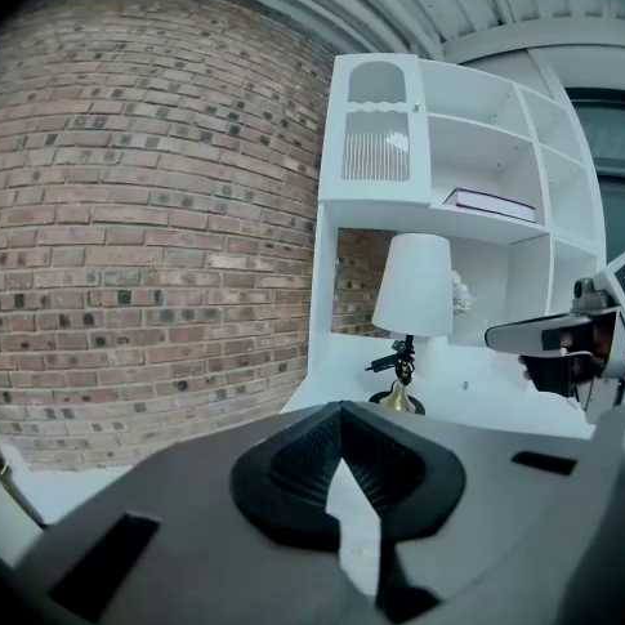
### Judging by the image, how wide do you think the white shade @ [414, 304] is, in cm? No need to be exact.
Something like 12 centimeters.

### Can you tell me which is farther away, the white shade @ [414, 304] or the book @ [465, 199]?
That's the book.

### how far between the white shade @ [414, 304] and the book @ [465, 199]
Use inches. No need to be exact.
Close to 14 inches.

